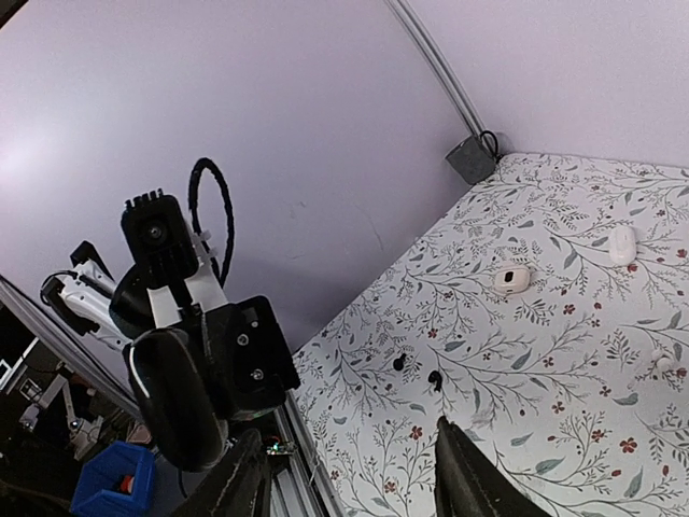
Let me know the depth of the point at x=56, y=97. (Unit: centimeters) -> ~50.1 cm
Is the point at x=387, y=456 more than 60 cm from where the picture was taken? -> no
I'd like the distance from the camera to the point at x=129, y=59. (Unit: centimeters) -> ~53.9 cm
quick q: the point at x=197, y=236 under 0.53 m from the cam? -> yes
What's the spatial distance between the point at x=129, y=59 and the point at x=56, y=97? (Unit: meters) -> ~0.163 m
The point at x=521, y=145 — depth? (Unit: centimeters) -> ~73.6 cm
